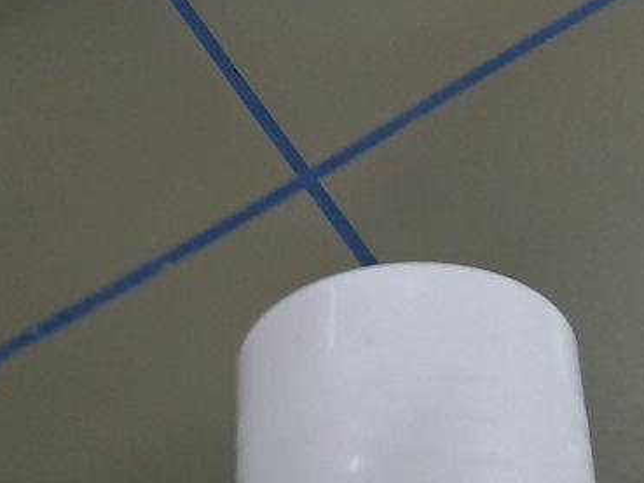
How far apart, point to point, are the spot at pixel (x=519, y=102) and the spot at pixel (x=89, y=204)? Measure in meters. 0.290 m
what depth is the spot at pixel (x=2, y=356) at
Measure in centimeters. 46.7 cm
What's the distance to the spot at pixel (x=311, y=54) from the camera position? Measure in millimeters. 549 mm
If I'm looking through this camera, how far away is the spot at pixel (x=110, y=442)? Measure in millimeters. 454 mm
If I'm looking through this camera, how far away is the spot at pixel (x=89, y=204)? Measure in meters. 0.501 m
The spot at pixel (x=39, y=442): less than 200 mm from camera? nope
